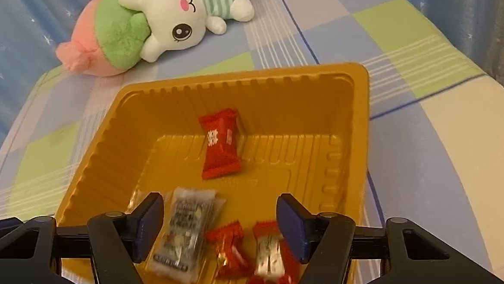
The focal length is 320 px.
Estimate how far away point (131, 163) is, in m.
0.355
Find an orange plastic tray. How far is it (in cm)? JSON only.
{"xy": [303, 125], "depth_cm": 29.4}
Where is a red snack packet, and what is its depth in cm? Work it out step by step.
Location: (221, 160)
Edges: (216, 113), (221, 175)
Span in pixels = √((221 - 216)² + (175 - 113)²) = 62 px
True span ≈ 6.2 cm
Depth = focal length × true span / span in pixels = 320 × 6.2 / 62 = 32.0 cm
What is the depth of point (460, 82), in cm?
25.6
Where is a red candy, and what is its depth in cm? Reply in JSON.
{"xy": [277, 269], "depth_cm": 20.5}
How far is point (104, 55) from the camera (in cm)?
47.0
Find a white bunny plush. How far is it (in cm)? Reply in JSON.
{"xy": [183, 6], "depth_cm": 45.0}
